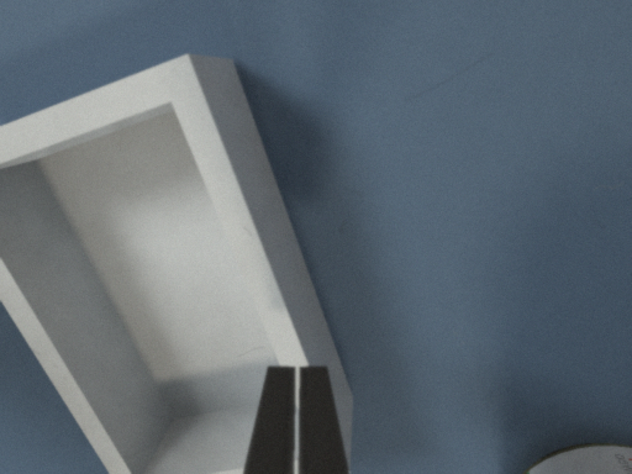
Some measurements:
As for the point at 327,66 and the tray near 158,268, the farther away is the tray near 158,268.
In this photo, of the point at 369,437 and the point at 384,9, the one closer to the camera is the point at 384,9.
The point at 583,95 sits 9.6cm from the camera.
